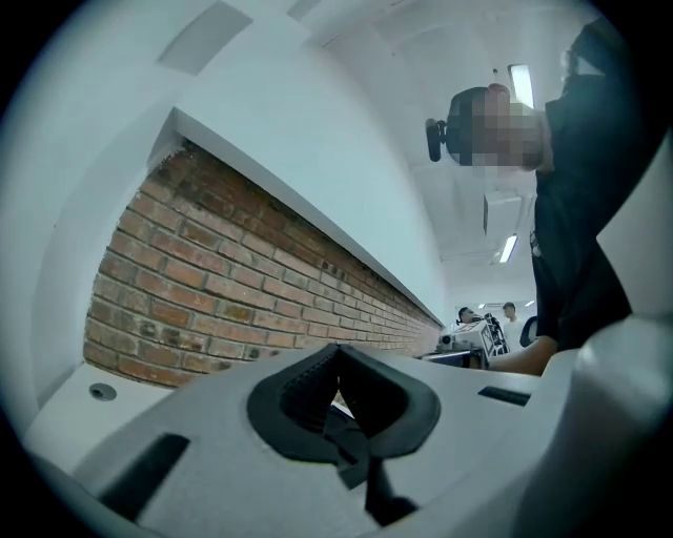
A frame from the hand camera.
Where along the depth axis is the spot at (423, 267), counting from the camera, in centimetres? 172.5 cm.
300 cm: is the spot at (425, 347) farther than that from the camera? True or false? False.
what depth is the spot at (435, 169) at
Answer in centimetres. 182.8 cm.
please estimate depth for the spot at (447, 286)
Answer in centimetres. 397.5 cm.
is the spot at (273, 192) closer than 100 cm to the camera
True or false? True.
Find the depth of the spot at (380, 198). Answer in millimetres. 971 mm.
